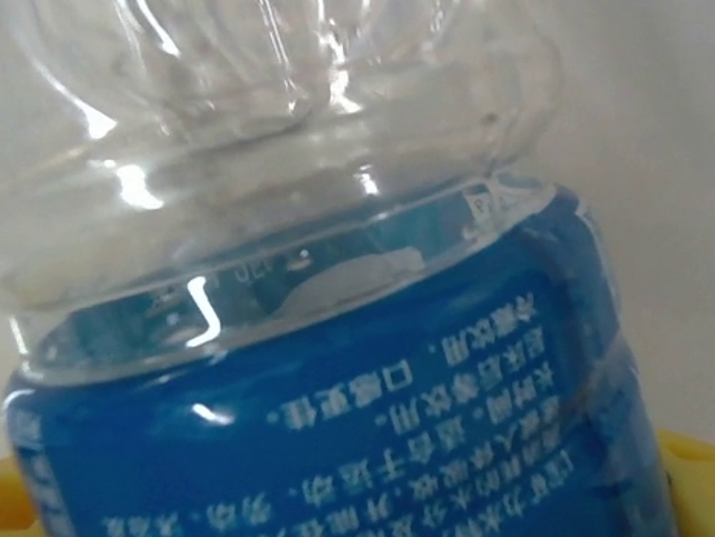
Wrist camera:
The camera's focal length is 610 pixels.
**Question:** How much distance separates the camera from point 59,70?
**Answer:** ~12.0 cm

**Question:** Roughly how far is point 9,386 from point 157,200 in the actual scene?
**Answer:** ~4.3 cm

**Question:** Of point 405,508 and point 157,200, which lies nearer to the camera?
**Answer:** point 405,508

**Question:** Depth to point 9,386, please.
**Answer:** ~9.7 cm

